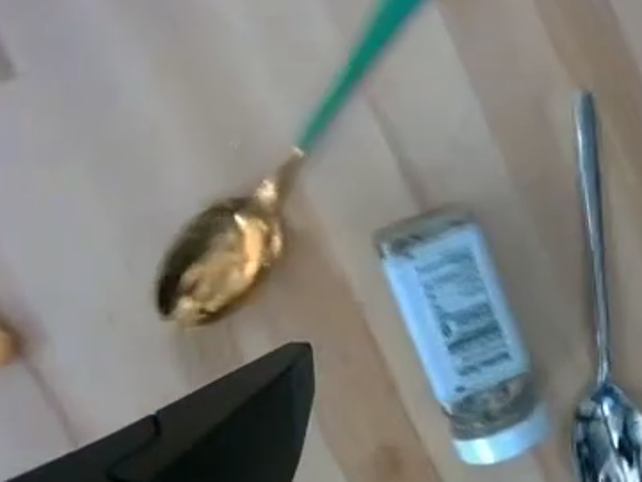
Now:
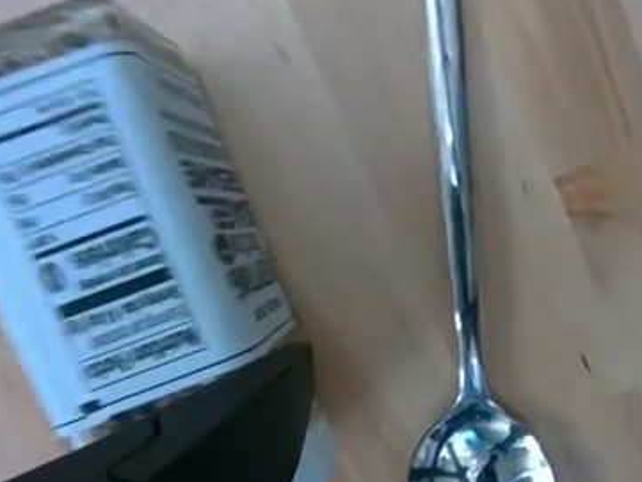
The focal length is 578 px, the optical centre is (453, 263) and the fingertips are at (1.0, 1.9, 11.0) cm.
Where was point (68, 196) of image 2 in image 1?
[454, 293]
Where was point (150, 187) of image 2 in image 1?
[489, 288]
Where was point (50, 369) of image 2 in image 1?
[440, 372]
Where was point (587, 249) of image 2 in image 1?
out of view
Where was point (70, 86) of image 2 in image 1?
[459, 245]
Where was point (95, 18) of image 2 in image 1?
[463, 212]
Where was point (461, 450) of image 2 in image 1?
[605, 409]
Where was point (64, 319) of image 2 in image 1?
[450, 349]
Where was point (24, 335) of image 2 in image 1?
[428, 357]
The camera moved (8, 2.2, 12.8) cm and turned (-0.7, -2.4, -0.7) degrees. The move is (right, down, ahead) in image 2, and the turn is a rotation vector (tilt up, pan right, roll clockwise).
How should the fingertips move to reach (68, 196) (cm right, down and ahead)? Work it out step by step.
Same point in image 1: (454, 293)
Lens distortion: small
Without the rotation = (454, 293) rotated by (0.7, 2.4, 0.7) degrees = (478, 286)
Parallax in x = 478 - 68 = 410 px
Pixels from centre = 478 - 453 = 25 px
Depth = (focal length * move right - pixels from centre * move ahead) / parallax = (578 * 8 - 25 * 12.8) / 410 = (4624 - 320) / 410 = 4304 / 410 = 10.5 cm
Right of the camera = (x - centre x) * depth / focal length = (68 - 453) * 10.5 / 578 = -7.0 cm
Down from the camera = (y - centre y) * depth / focal length = (196 - 263) * 10.5 / 578 = -1.2 cm
Offset = (right, down, depth) - fingertips = (-7.0, -1.2, 10.5) - (1.0, 1.9, 11.0) = (-8.0, -3.1, -0.5) cm
Between the fingers? no
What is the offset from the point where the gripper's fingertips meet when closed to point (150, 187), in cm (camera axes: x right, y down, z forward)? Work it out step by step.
Same point in image 1: (489, 288)
Lens distortion: small
Without the rotation = (489, 288) rotated by (0.7, 2.4, 0.7) degrees = (513, 282)
Parallax in x = 513 - 150 = 363 px
Pixels from centre = 513 - 453 = 60 px
Depth = (focal length * move right - pixels from centre * move ahead) / parallax = (578 * 8 - 60 * 12.8) / 363 = (4624 - 768) / 363 = 3856 / 363 = 10.6 cm
Right of the camera = (x - centre x) * depth / focal length = (150 - 453) * 10.6 / 578 = -5.6 cm
Down from the camera = (y - centre y) * depth / focal length = (187 - 263) * 10.6 / 578 = -1.4 cm
Offset = (right, down, depth) - fingertips = (-5.6, -1.4, 10.6) - (1.0, 1.9, 11.0) = (-6.6, -3.3, -0.4) cm
Between the fingers? no
